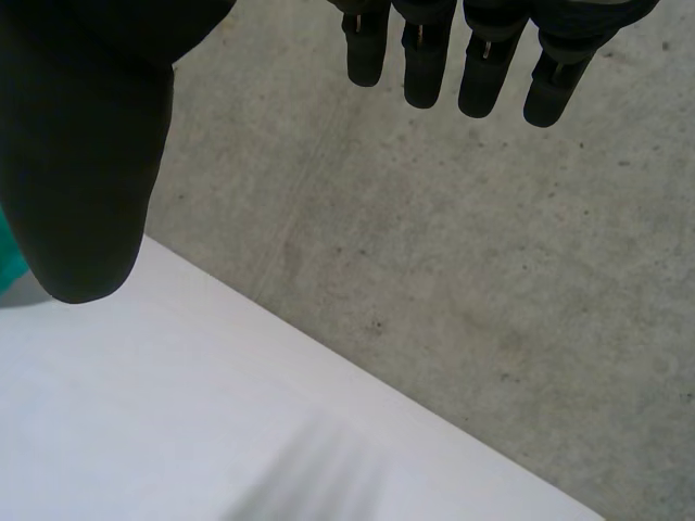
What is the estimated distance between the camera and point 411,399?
669 millimetres

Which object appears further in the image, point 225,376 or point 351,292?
point 351,292

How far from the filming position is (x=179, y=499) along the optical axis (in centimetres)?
31.5

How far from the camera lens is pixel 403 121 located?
650 mm

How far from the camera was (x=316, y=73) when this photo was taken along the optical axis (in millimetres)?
684

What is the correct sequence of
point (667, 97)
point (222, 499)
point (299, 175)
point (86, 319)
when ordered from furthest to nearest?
point (299, 175)
point (667, 97)
point (86, 319)
point (222, 499)

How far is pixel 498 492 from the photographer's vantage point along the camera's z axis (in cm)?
53.3

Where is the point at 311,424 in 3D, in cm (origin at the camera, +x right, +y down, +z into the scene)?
(-3.7, 18.8, 47.9)

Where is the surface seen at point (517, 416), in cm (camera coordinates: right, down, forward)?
(25.7, 23.6, 63.1)

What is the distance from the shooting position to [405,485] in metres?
0.455

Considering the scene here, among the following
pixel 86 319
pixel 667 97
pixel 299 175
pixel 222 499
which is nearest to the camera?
pixel 222 499

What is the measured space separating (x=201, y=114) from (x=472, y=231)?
50.4cm

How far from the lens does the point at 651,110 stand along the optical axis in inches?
21.86

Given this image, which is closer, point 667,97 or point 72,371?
point 72,371

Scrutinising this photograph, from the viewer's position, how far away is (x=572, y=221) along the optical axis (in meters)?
0.591

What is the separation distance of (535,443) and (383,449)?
27.2cm

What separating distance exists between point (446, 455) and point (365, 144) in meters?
0.461

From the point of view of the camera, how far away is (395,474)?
0.466 meters

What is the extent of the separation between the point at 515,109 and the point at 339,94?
265 millimetres

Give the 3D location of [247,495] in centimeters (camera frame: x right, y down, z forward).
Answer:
(-7.9, 19.5, 34.7)

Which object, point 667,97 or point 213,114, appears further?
point 213,114

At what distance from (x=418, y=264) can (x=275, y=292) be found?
248mm

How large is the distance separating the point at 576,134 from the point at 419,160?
21.5cm
